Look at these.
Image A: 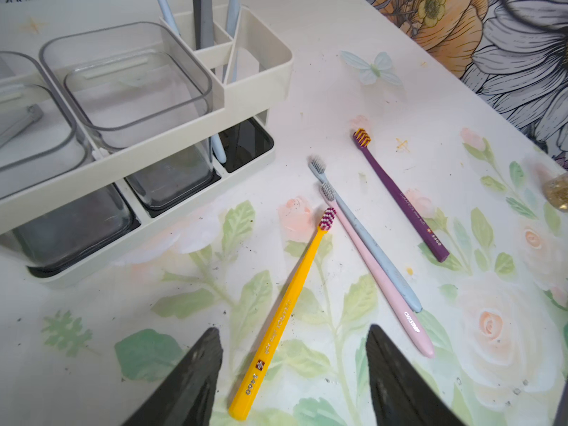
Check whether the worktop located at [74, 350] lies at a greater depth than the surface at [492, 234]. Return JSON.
{"answer": false}
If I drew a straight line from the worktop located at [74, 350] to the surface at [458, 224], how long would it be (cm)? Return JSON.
{"answer_cm": 39.2}
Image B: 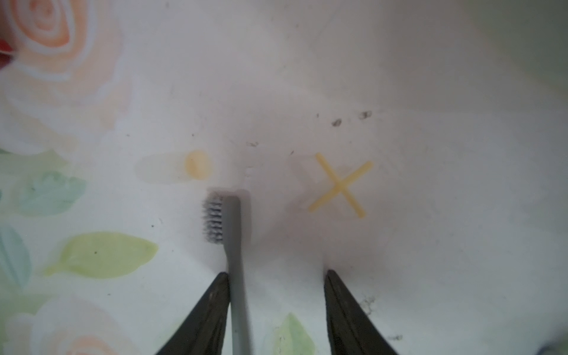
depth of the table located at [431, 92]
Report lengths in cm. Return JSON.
{"answer_cm": 7.8}
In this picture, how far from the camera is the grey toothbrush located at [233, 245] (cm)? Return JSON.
{"answer_cm": 9.5}
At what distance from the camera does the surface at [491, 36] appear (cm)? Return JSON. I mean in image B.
{"answer_cm": 7.3}
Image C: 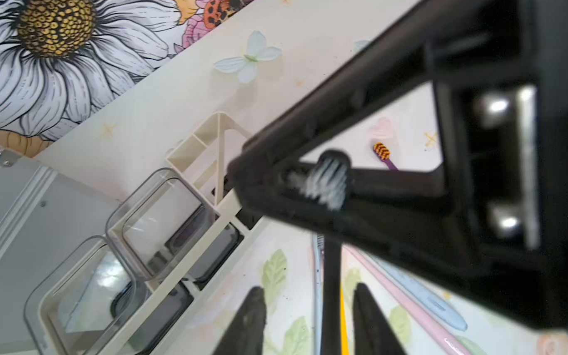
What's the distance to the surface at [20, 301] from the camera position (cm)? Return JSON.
{"answer_cm": 31.4}
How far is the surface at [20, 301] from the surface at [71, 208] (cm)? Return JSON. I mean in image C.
{"answer_cm": 8.8}
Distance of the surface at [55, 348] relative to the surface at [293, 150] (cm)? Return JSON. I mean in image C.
{"answer_cm": 28.3}
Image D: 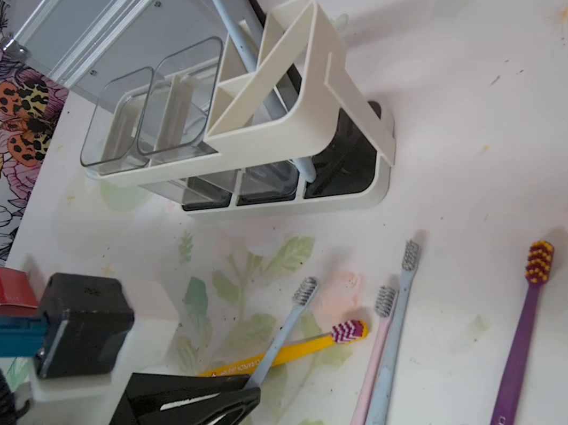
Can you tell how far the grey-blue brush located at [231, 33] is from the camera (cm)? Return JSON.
{"answer_cm": 25.2}
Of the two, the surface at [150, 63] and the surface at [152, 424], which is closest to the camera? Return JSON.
{"answer": "surface at [152, 424]"}
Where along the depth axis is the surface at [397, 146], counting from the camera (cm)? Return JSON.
{"answer_cm": 28.2}
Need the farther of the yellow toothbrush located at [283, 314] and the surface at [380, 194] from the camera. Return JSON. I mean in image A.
{"answer": "surface at [380, 194]"}
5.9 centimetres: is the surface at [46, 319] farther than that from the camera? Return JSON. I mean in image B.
{"answer": true}
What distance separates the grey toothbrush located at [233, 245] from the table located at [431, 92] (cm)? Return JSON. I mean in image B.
{"answer_cm": 10.3}
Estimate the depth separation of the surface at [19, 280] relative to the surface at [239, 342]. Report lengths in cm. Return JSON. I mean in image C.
{"answer_cm": 23.1}
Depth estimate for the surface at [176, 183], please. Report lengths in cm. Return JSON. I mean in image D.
{"answer_cm": 36.0}
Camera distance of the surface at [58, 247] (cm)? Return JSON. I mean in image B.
{"answer_cm": 10.2}
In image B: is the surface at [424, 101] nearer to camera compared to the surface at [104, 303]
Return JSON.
{"answer": true}
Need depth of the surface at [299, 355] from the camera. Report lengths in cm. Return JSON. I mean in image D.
{"answer_cm": 27.4}
